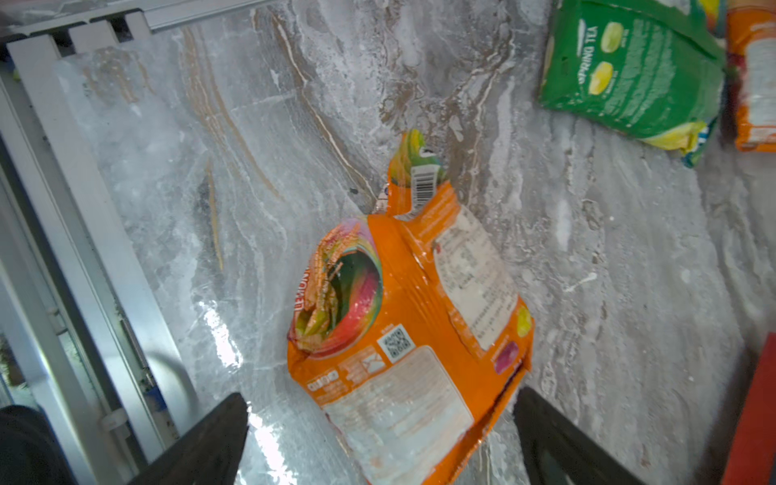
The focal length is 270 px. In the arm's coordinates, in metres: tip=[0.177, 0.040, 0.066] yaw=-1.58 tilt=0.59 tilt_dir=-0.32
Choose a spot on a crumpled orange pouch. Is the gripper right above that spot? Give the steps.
Crumpled orange pouch: pixel (411, 327)
Where the gripper would land: (367, 385)
Error right in the picture ≈ 0.018 m
Error up in the picture ≈ 0.022 m
Picture right, in the arm's axes = (cos(yaw), sin(yaw)) = (cos(-1.58), sin(-1.58)) = (-0.009, -1.000)
Picture up, in the arm's axes = (-sin(yaw), cos(yaw)) = (1.000, -0.009)
Move = error right · picture right + error up · picture up = 0.018 · (-0.009, -1.000) + 0.022 · (1.000, -0.009) = (0.022, -0.018) m
New position = tip + move = (0.177, 0.040) + (0.022, -0.018) = (0.199, 0.022) m
Distance to move = √(0.022² + (-0.018)²) = 0.028 m
Lined up (within 0.02 m)? 0.028 ≥ 0.02, so no
